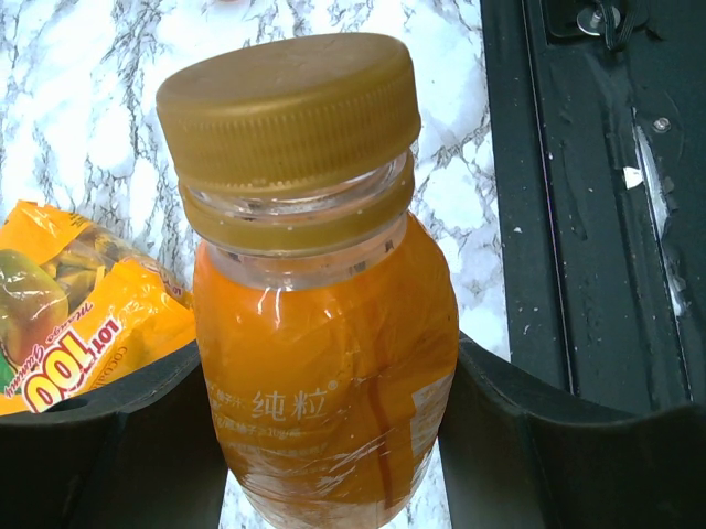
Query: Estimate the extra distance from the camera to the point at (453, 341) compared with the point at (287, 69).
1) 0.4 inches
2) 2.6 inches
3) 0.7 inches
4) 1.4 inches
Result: 4) 1.4 inches
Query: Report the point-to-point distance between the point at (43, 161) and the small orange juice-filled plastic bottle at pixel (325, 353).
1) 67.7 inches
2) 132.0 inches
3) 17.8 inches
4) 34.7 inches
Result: 3) 17.8 inches
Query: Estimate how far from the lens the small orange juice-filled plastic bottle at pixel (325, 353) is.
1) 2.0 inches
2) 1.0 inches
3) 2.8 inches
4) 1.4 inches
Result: 3) 2.8 inches
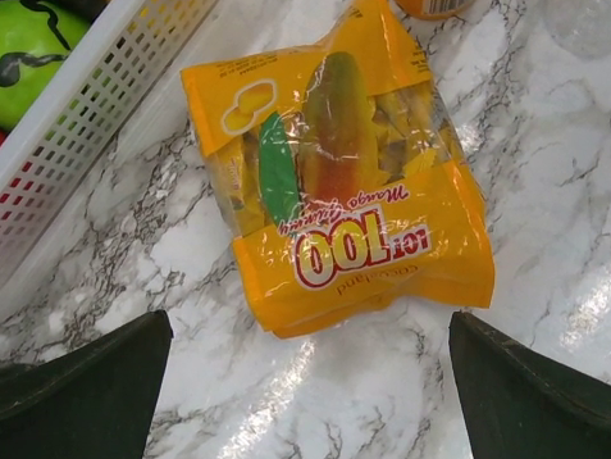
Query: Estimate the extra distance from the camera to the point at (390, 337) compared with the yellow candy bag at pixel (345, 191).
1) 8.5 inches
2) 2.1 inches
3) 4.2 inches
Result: 2) 2.1 inches
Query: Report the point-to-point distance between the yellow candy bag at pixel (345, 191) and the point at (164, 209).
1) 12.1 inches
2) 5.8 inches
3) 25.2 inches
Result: 2) 5.8 inches
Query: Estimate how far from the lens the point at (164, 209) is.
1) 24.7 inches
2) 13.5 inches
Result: 2) 13.5 inches
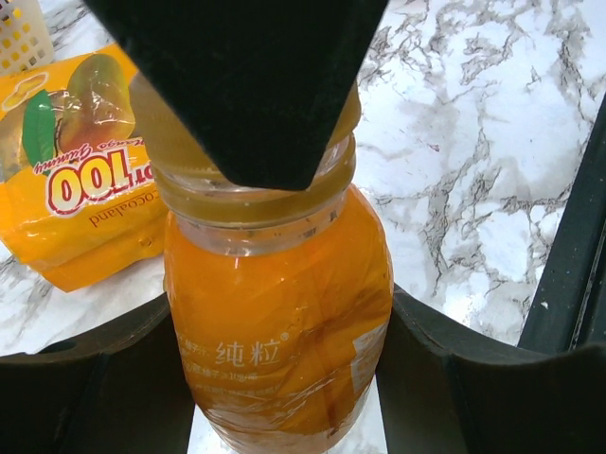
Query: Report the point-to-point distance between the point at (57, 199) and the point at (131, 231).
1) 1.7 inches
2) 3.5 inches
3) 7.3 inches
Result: 1) 1.7 inches
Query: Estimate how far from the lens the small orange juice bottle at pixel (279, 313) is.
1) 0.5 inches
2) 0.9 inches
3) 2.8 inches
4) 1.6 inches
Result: 3) 2.8 inches
